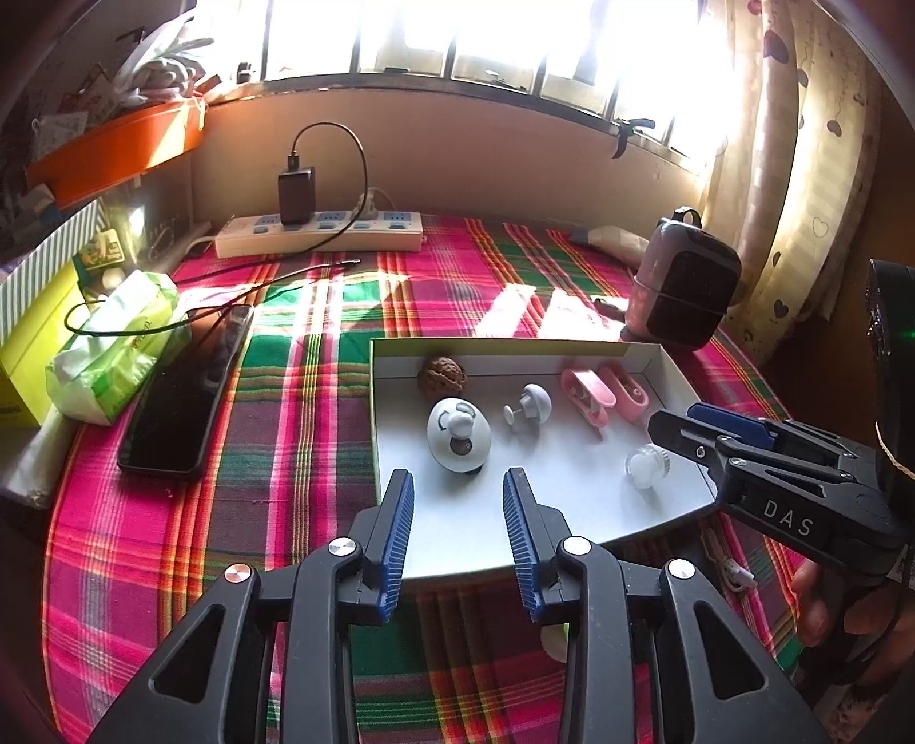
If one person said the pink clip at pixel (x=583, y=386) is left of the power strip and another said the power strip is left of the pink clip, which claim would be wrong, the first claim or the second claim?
the first claim
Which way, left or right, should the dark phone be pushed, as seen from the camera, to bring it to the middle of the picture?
right
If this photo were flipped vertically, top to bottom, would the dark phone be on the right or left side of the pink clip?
left
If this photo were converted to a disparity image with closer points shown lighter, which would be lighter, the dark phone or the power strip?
the dark phone
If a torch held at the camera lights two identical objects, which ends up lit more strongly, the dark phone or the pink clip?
the dark phone
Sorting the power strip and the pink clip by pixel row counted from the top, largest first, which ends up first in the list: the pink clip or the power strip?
the pink clip
